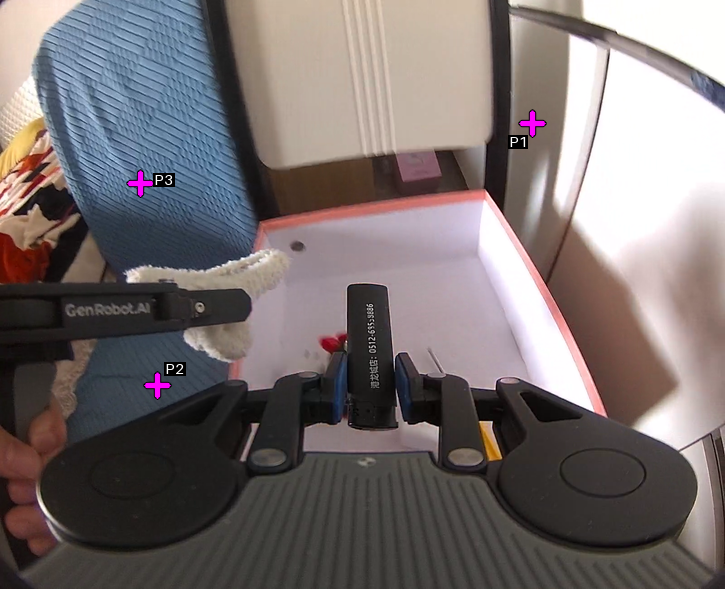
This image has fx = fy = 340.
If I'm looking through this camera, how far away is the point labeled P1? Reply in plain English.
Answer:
The point labeled P1 sits 45.5 cm from the camera.
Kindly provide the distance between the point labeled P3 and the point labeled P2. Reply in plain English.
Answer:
From the point labeled P3 to the point labeled P2 it is 29.4 cm.
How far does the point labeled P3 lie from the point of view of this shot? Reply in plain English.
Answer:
The z-distance from the camera to the point labeled P3 is 39.7 cm.
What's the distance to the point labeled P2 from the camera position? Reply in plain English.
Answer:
The distance from the camera to the point labeled P2 is 38.4 cm.
